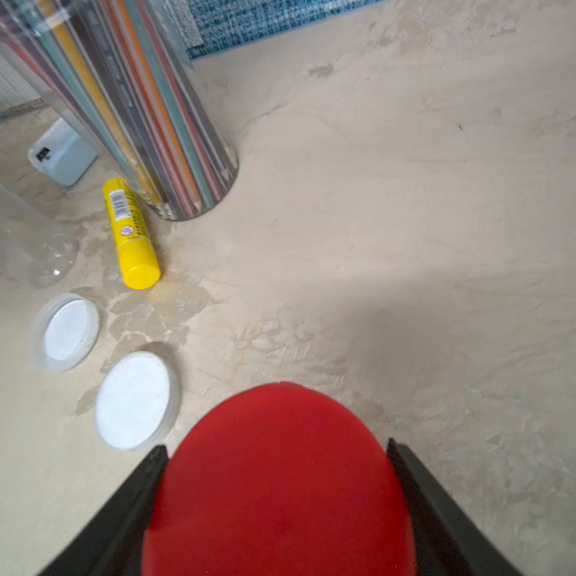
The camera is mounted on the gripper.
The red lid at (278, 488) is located 2.2 centimetres from the end effector's fingertips.
